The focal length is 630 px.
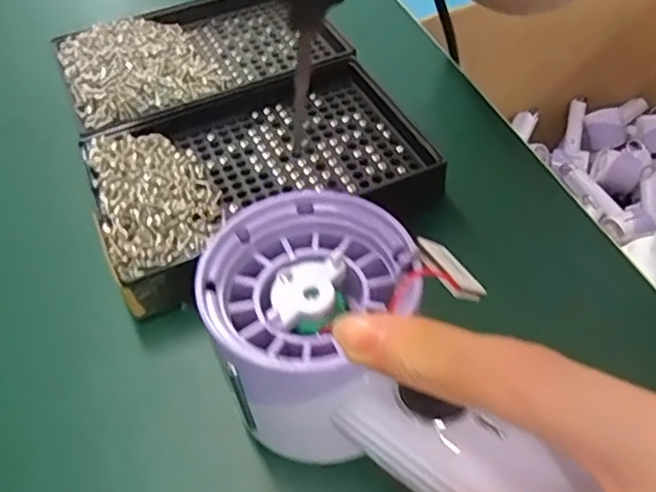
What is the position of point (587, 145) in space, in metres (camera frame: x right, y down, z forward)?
(0.471, -0.182, 1.138)

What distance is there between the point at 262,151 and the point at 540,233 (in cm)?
12.5

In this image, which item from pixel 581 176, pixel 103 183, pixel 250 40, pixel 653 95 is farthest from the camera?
pixel 653 95

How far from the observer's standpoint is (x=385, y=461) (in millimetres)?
163

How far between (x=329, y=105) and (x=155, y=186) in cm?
9.3

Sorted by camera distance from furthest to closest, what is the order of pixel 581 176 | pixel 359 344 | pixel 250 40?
pixel 581 176
pixel 250 40
pixel 359 344

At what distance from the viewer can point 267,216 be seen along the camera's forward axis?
0.633ft

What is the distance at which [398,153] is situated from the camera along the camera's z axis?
27.3 centimetres

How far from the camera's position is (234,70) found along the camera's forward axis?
0.320 metres

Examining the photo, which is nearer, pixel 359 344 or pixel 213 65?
pixel 359 344

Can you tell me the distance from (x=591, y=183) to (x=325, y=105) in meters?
0.861

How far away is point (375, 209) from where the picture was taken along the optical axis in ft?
0.612

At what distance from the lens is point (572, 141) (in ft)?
3.714

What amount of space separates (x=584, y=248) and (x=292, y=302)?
0.130 meters

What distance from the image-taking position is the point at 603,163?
3.567 ft

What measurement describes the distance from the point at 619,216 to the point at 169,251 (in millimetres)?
918

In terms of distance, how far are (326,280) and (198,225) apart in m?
0.080

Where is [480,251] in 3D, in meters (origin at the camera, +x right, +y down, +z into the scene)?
(0.066, 0.002, 0.271)

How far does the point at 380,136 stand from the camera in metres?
0.280

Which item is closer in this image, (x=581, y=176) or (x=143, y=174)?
(x=143, y=174)

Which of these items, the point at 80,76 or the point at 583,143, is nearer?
the point at 80,76

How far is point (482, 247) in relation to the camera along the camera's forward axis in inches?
10.73

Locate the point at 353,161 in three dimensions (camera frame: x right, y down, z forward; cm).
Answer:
(1.1, -3.6, 27.0)
